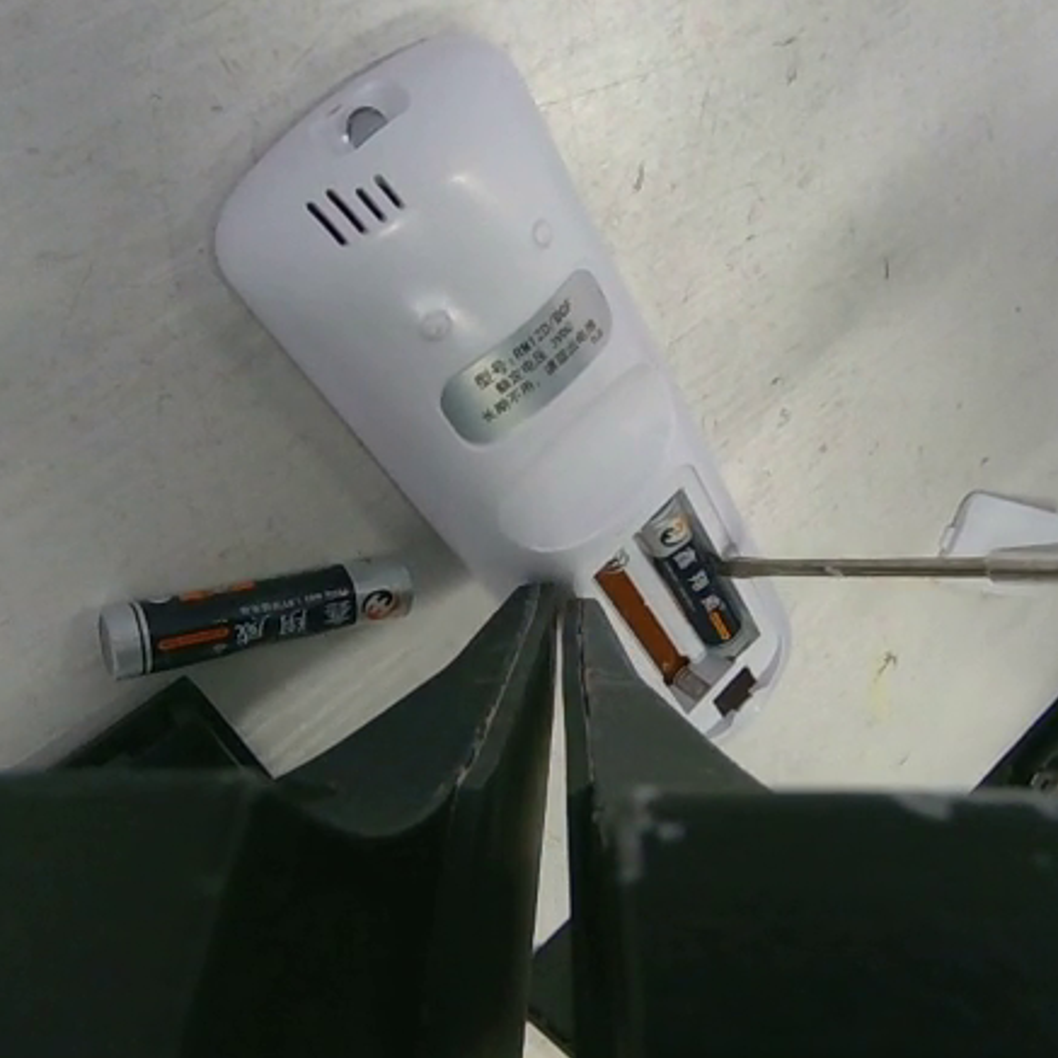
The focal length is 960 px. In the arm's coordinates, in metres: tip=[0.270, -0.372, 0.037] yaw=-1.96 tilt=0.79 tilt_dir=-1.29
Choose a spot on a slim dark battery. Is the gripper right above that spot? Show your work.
Slim dark battery: at (698, 604)
Where the gripper would land: (492, 567)
Gap right in the picture ~ 0.031 m
Gap up in the picture ~ -0.009 m
Picture right, in the arm's axes = (cos(yaw), sin(yaw)) = (cos(-1.96), sin(-1.96)) = (-0.379, -0.925)
Picture up, in the arm's axes = (-sin(yaw), cos(yaw)) = (0.925, -0.379)
Move = gap right * picture right + gap up * picture up = 0.031 * (-0.379, -0.925) + (-0.009) * (0.925, -0.379) = (-0.020, -0.025) m
New position = tip + move = (0.270, -0.372) + (-0.020, -0.025) = (0.250, -0.397) m
Length of the move = sqrt((-0.020)**2 + (-0.025)**2) = 0.032 m
Lined up (within 0.02 m)? 0.032 >= 0.02, so no
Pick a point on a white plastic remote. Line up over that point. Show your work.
White plastic remote: at (456, 325)
Where the gripper would land: (492, 567)
Gap right in the picture ~ -0.017 m
Gap up in the picture ~ 0.049 m
Picture right, in the arm's axes = (cos(yaw), sin(yaw)) = (cos(-1.96), sin(-1.96)) = (-0.379, -0.925)
Picture up, in the arm's axes = (-sin(yaw), cos(yaw)) = (0.925, -0.379)
Move = gap right * picture right + gap up * picture up = -0.017 * (-0.379, -0.925) + 0.049 * (0.925, -0.379) = (0.052, -0.003) m
New position = tip + move = (0.270, -0.372) + (0.052, -0.003) = (0.322, -0.375) m
Length of the move = sqrt(0.052**2 + (-0.003)**2) = 0.052 m
Already lined up (within 0.02 m)? 0.052 >= 0.02, so no
